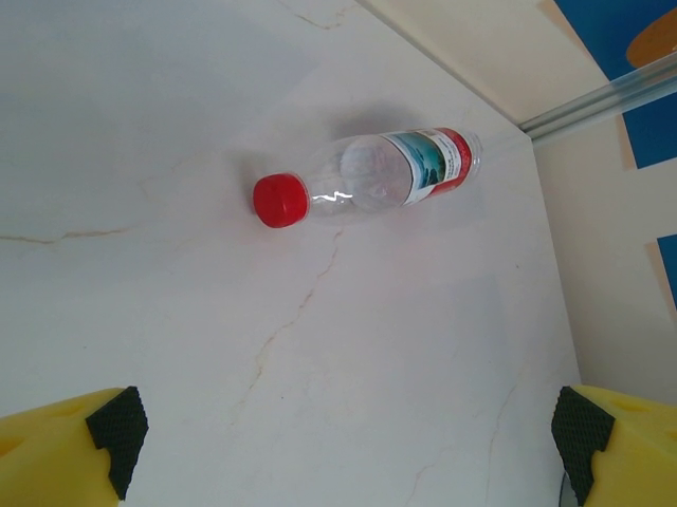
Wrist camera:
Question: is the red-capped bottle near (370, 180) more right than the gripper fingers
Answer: yep

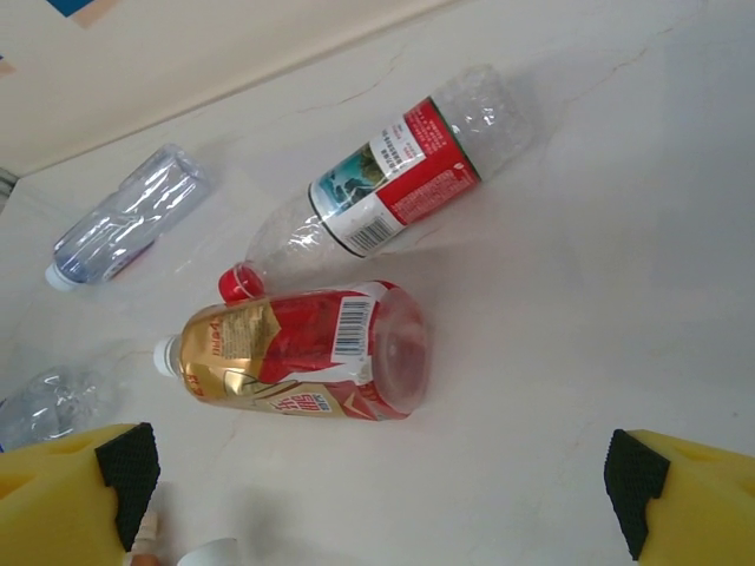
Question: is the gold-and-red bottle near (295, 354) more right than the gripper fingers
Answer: nope

